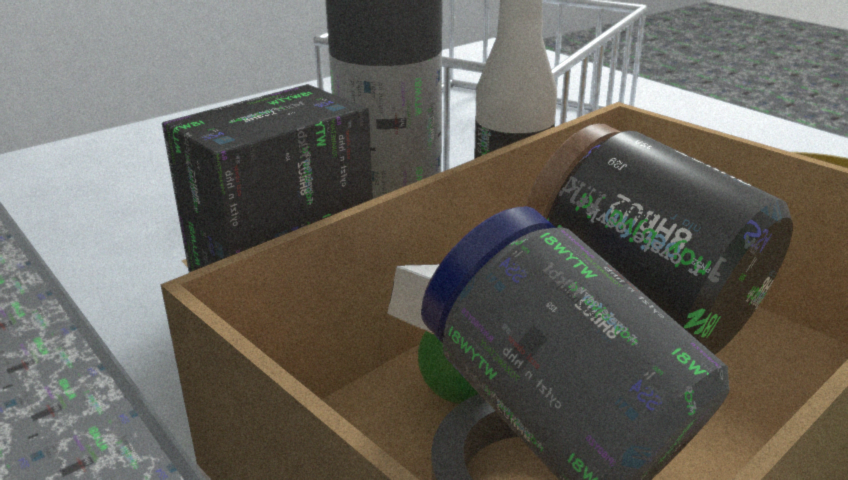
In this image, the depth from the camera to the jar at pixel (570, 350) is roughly 10.9 inches.
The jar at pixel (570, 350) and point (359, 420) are 8.7 inches apart.
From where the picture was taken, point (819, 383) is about 19.4 inches away.
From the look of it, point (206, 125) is 17.0 inches from the camera.
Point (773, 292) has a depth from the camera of 21.9 inches.
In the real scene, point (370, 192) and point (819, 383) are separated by 12.1 inches, point to point.
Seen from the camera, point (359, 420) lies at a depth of 18.4 inches.
